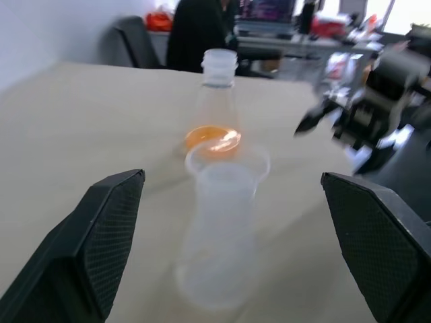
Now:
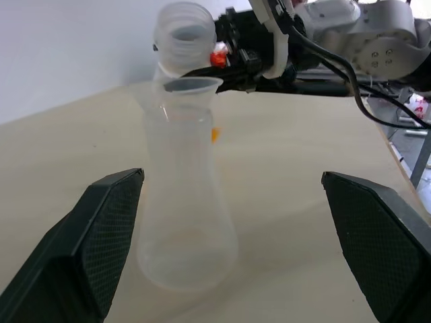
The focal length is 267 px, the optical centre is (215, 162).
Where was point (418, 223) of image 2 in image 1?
on the gripper
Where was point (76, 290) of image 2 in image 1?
on the gripper
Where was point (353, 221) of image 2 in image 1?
on the gripper
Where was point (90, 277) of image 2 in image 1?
on the gripper
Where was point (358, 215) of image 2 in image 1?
on the gripper
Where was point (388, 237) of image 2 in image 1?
on the gripper
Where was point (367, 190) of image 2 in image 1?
on the gripper
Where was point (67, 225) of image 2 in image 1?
on the gripper
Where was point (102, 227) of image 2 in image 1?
on the gripper
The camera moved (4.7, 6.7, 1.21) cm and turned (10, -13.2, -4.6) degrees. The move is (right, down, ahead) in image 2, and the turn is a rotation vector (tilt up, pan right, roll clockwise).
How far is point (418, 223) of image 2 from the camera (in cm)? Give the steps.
Match in image 1: it moves with the camera, so can't triangulate
Estimated depth ≈ 6.2 cm
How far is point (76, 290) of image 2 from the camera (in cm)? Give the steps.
Match in image 1: it moves with the camera, so can't triangulate
Estimated depth ≈ 5.9 cm
